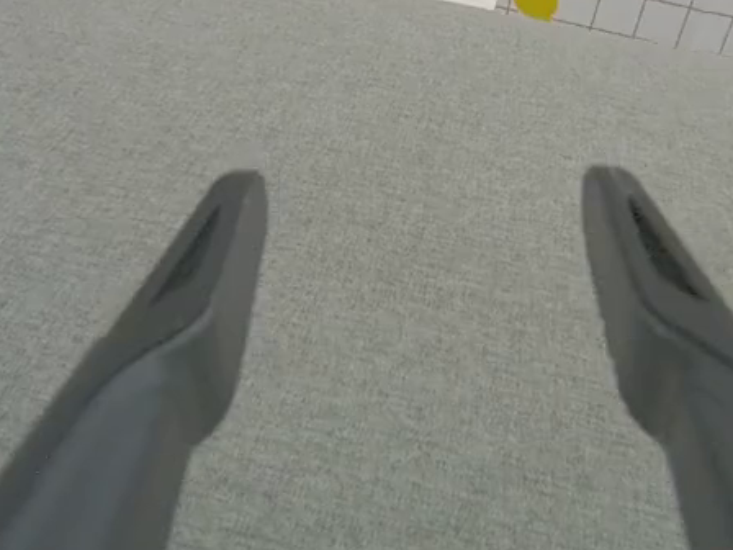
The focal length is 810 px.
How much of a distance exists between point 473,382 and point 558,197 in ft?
0.281

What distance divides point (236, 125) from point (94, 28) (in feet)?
0.308

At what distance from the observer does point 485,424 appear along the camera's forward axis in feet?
0.679

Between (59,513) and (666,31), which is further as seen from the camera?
(666,31)

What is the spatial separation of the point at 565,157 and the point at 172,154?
0.140m

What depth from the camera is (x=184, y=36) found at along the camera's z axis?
330 mm

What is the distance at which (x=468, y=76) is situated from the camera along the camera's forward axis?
32.7 centimetres

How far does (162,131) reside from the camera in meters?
0.278

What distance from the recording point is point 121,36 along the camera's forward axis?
12.77 inches

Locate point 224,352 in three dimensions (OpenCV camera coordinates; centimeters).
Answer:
(-1.5, 0.8, 9.0)

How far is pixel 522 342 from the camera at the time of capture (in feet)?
0.739

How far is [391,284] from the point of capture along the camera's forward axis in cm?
23.6

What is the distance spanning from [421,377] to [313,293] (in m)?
0.040

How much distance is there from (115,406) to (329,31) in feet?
0.971

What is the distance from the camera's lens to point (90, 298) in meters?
0.223

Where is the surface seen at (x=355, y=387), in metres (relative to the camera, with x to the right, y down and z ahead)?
(-0.002, 0.028, 0.211)

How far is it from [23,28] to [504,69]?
0.203 metres

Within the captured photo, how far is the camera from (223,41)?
1.077 feet

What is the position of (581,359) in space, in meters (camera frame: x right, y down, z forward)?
(0.059, 0.022, 0.224)
